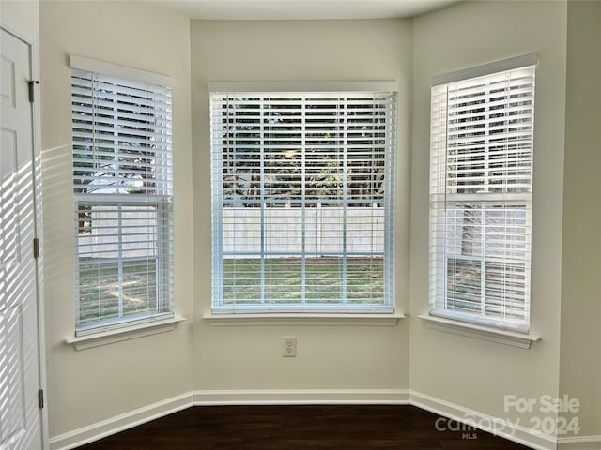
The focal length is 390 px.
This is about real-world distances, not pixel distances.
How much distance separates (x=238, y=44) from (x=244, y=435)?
2.45 meters

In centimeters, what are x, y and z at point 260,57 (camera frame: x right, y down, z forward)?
(-26, -110, 254)

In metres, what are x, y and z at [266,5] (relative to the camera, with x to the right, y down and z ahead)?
(-0.21, -1.34, 2.34)

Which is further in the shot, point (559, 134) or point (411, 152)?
point (411, 152)

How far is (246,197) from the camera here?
259 cm

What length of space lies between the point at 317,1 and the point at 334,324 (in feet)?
6.72

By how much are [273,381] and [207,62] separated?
219 centimetres

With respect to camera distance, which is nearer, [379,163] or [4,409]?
[4,409]

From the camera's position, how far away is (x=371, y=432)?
2.29 meters

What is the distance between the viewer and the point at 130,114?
232cm

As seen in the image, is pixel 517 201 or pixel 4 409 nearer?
pixel 4 409

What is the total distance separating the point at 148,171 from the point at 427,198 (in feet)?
5.89

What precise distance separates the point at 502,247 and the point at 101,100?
8.15 feet

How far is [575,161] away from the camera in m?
2.02

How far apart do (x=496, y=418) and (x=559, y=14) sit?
2291 mm

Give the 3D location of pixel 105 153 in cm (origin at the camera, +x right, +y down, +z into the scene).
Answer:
(-113, -42, 224)

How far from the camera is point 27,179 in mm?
1928

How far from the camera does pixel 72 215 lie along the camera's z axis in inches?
84.9

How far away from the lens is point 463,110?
2.37 meters

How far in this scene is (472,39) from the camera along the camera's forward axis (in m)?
2.32

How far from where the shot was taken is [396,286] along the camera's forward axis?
103 inches
